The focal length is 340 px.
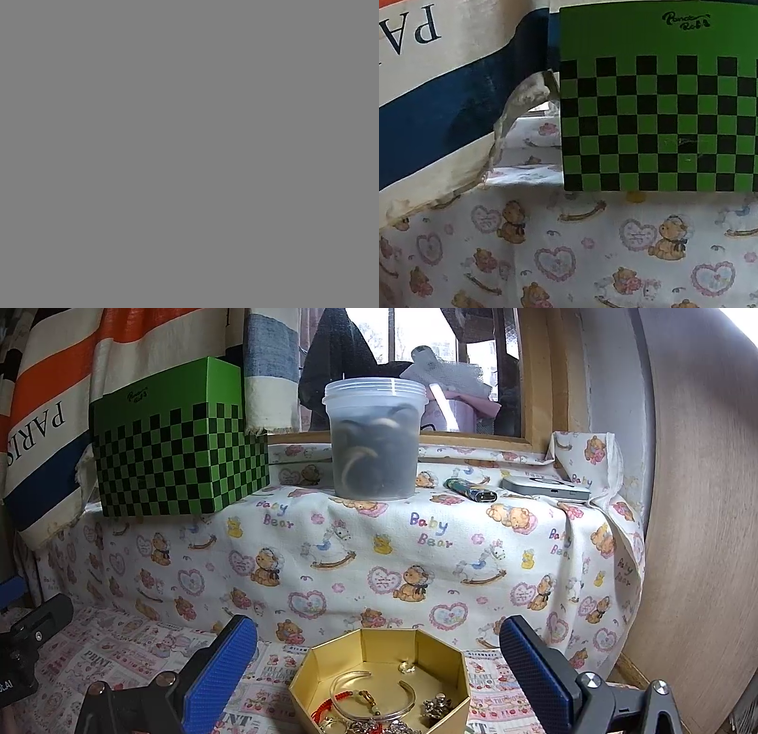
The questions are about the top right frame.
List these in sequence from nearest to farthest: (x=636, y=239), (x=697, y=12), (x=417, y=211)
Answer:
(x=697, y=12) → (x=636, y=239) → (x=417, y=211)

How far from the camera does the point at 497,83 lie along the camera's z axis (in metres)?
0.28

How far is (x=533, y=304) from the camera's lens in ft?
0.92

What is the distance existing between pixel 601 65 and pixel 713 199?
0.413ft

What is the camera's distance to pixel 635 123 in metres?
0.22

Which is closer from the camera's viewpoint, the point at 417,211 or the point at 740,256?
the point at 740,256

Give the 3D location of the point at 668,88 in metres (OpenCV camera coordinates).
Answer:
(0.063, -0.044, 0.208)

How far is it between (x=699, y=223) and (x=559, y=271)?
0.12 metres

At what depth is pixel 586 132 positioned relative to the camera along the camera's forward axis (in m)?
0.23

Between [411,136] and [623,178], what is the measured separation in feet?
0.58

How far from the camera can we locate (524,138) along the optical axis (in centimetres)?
39.0

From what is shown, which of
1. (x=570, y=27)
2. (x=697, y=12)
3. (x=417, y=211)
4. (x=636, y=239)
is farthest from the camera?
(x=417, y=211)

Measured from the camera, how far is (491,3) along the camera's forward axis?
0.28 metres

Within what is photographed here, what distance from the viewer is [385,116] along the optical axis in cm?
25.2

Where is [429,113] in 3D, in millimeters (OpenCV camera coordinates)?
(-117, -38, 265)

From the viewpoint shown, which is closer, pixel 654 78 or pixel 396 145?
pixel 654 78

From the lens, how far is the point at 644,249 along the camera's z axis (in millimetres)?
248

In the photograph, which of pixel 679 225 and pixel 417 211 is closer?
pixel 679 225

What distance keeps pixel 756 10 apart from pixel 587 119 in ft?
0.45

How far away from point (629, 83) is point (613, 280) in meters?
0.15

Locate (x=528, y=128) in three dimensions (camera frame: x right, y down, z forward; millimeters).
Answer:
(-48, -30, 395)

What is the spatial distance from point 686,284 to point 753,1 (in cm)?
28.2

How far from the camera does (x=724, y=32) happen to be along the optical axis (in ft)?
0.63
